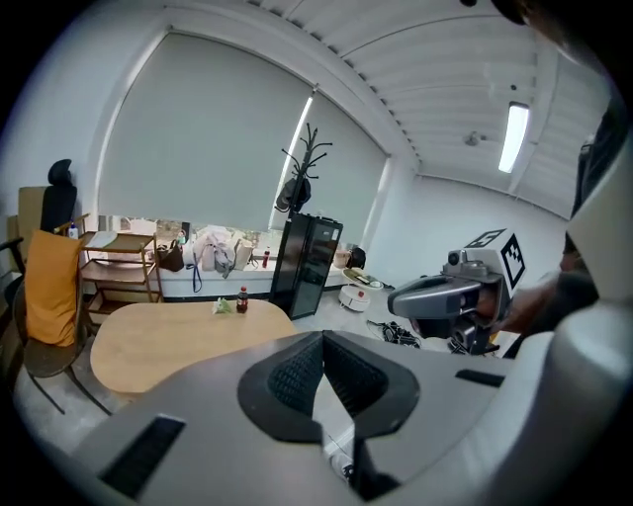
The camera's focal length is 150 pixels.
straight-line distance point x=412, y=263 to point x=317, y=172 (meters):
2.55
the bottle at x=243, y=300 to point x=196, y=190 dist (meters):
1.09
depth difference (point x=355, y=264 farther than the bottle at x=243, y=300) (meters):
1.67
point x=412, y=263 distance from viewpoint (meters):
2.81
